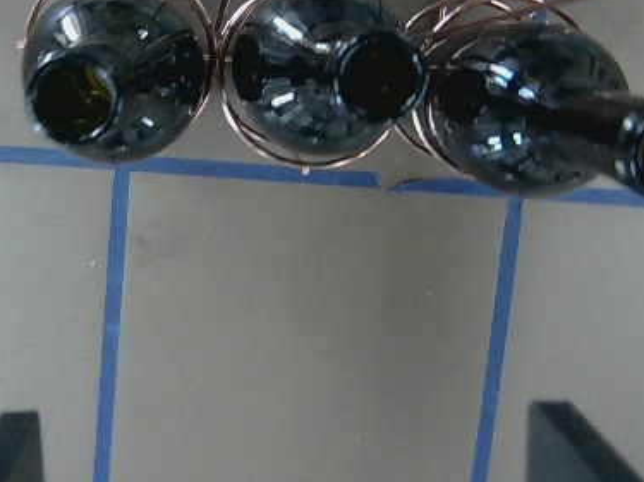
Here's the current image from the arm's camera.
Question: If I want the fingers aimed exactly at the bottle near (531, 112), how do I shift them without going forward?
A: right by 4.0 in, then down by 2.1 in
B: left by 4.0 in, then up by 2.1 in
C: right by 4.0 in, then up by 2.1 in
D: left by 4.0 in, then down by 2.1 in
Answer: C: right by 4.0 in, then up by 2.1 in

Question: Ignoring left-right and up-down, how far ahead of the fingers along the gripper's axis is the bottle near (531, 112)?
A: 21.7 in
B: 10.8 in
C: 5.4 in
Answer: C: 5.4 in

